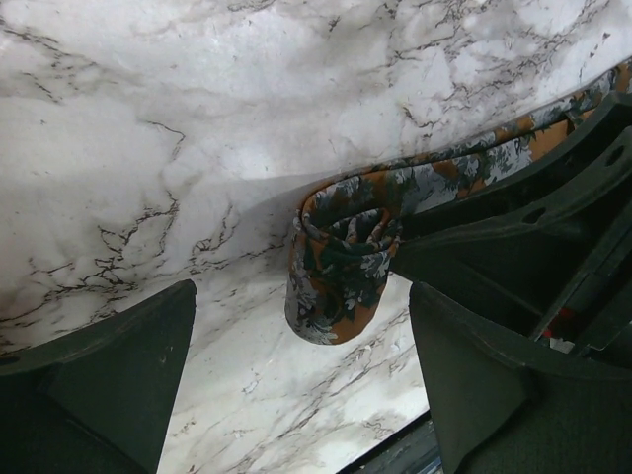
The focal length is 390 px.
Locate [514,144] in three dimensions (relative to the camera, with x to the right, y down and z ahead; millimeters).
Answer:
(128, -64, 251)

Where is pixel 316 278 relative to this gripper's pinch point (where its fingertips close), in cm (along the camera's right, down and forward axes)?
(0.6, -0.4, 0.4)

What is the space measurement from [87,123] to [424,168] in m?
0.160

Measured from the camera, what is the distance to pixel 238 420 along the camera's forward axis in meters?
0.213

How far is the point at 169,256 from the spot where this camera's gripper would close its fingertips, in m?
0.060

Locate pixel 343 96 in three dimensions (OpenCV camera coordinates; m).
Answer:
(0.011, -0.070, 0.185)

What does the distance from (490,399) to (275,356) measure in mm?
149

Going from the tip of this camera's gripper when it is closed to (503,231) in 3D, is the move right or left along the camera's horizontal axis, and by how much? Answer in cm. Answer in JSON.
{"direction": "right", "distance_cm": 8.4}

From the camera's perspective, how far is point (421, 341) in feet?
0.439

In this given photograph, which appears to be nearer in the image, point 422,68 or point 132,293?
point 132,293

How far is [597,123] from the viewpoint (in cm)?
16.2

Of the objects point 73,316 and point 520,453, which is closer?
point 520,453

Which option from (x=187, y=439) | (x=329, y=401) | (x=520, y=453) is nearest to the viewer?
(x=520, y=453)

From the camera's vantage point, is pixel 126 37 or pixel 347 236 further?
pixel 347 236

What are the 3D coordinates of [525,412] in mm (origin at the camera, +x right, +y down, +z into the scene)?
(36, 29, 66)

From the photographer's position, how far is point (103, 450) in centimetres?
8.6

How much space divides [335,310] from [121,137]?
0.104 meters

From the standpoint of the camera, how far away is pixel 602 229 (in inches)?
5.50

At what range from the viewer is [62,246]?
0.140 m

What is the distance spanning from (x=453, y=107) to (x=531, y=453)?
204 mm

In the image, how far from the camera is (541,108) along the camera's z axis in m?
0.277

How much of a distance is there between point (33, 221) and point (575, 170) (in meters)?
0.221

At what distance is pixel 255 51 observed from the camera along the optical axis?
0.156 metres

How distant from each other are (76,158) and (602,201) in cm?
18.8

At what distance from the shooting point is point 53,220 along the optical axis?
5.37 inches

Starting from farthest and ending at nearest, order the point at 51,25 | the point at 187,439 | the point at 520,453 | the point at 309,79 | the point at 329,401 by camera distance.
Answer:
1. the point at 329,401
2. the point at 187,439
3. the point at 309,79
4. the point at 51,25
5. the point at 520,453

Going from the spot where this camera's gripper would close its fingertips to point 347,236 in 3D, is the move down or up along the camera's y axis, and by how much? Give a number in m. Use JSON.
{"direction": "up", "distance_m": 0.021}
